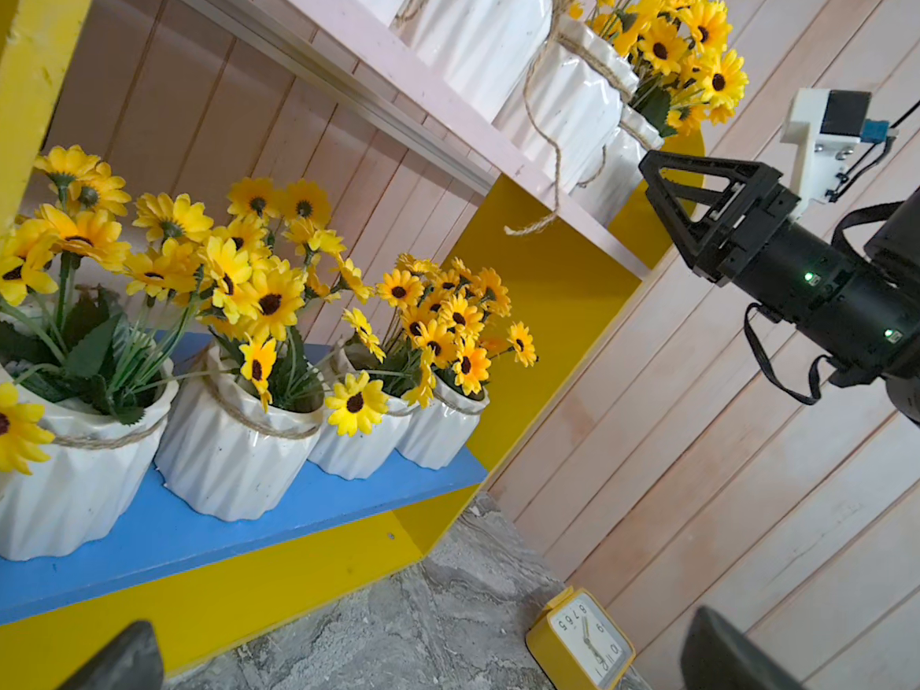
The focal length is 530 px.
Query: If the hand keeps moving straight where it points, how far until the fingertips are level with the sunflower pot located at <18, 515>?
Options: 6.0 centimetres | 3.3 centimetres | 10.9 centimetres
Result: 10.9 centimetres
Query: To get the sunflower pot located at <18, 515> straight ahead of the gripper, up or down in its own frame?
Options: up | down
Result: down
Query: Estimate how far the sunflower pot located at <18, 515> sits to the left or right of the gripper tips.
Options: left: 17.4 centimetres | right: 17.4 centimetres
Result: left: 17.4 centimetres
